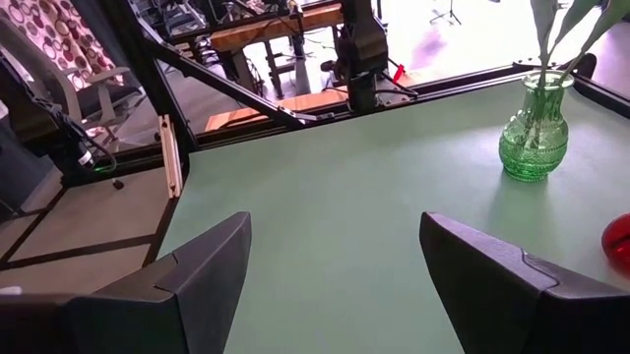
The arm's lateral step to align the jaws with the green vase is 25.5cm right.
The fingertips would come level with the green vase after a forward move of 27.9cm.
